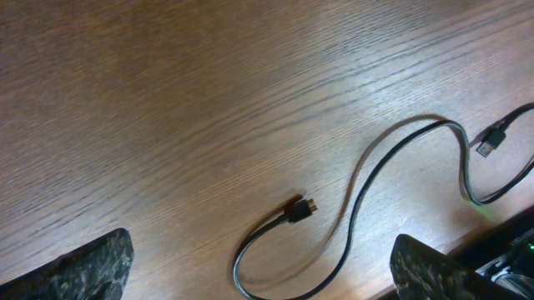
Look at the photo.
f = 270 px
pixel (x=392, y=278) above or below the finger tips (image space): below
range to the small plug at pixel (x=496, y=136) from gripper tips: 31 cm
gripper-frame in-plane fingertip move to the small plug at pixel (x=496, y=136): 24 cm to the right / 4 cm down
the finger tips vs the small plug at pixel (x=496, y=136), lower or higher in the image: lower
